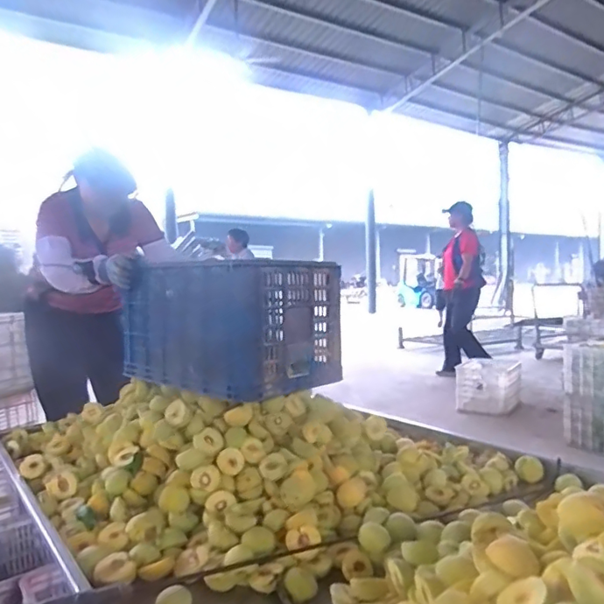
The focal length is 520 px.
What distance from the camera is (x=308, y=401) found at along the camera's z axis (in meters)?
1.391

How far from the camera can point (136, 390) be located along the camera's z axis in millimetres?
1451

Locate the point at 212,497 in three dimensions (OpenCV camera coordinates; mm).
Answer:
(-188, 410, 1084)

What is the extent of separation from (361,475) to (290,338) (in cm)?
37.0

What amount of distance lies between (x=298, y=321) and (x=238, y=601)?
24.93 inches

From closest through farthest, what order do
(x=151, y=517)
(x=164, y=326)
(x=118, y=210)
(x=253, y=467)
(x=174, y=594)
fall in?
(x=174, y=594) → (x=151, y=517) → (x=253, y=467) → (x=164, y=326) → (x=118, y=210)

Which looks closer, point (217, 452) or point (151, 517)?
point (151, 517)

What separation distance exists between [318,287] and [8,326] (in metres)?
1.294

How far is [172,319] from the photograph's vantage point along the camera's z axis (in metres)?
1.409

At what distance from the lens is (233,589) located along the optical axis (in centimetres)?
87.7

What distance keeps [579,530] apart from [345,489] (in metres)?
0.590

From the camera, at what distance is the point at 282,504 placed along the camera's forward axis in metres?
1.086

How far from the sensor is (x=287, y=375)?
1272 millimetres

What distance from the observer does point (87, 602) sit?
28.43 inches

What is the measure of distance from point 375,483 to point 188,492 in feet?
1.451

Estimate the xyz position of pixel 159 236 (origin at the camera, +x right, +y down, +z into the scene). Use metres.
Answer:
(-0.539, -0.245, 1.990)

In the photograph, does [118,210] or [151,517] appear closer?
[151,517]

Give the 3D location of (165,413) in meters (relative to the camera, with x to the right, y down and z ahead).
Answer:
(-0.325, 0.266, 1.234)

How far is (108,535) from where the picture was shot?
98.0 centimetres

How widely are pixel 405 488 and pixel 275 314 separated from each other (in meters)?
0.501

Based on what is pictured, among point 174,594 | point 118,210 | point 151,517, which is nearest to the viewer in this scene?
point 174,594

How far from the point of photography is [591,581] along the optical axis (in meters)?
0.506

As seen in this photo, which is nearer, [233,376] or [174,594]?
[174,594]
